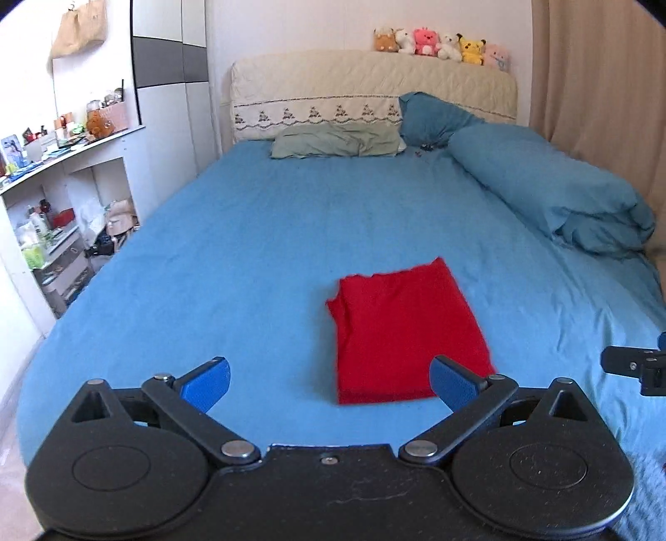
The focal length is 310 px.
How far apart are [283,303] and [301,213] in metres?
0.386

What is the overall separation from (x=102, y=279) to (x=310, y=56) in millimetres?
1624

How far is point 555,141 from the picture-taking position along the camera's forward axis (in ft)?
3.421

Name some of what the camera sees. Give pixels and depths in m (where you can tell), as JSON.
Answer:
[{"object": "blue bedsheet", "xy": [250, 258], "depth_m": 0.665}, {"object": "beige curtain", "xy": [600, 63]}, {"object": "red garment", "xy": [406, 329], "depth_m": 0.461}, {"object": "rolled blue duvet", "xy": [554, 192], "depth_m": 0.652}]

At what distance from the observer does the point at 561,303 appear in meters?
0.508

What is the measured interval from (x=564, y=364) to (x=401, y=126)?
60.37 inches

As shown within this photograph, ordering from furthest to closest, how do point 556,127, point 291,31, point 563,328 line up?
point 291,31 > point 556,127 > point 563,328

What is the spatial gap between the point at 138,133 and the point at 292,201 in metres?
0.717

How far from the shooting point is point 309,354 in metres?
0.456

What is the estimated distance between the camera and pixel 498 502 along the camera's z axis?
41 millimetres

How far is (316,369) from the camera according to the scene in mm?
433

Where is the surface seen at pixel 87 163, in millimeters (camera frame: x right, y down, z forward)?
(-946, -488, 835)

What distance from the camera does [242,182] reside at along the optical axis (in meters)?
1.091

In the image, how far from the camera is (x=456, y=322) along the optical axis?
468 mm

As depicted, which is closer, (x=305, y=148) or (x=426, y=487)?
(x=426, y=487)

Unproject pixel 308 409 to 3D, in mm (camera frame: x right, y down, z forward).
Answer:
(-31, 157, 381)

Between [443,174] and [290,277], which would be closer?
[290,277]

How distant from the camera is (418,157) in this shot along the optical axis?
4.293ft
